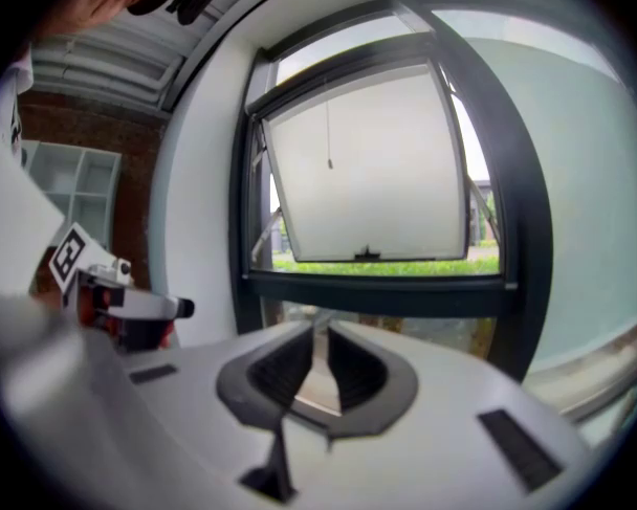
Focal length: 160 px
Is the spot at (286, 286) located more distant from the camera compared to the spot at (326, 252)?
No.
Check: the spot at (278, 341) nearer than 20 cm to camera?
Yes.
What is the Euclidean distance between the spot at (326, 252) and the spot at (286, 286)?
It's about 34.6 cm.
